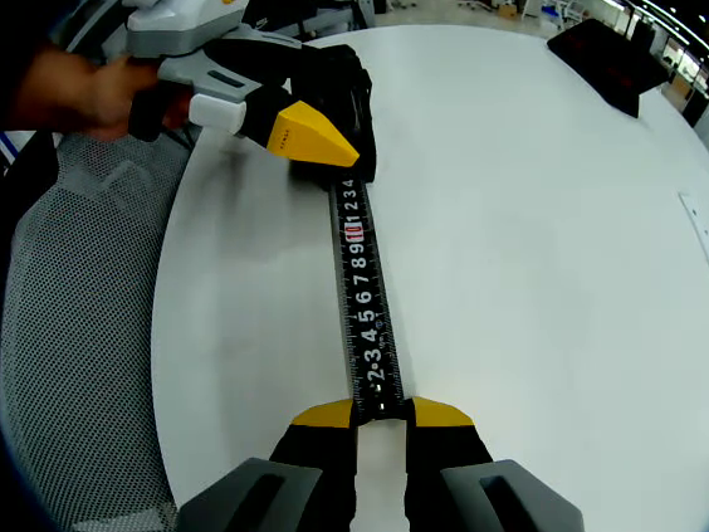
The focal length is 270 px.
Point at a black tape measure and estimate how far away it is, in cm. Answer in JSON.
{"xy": [377, 396], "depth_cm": 10.5}
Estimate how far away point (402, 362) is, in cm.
13.3
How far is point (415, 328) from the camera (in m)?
0.14
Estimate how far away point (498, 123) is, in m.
0.20
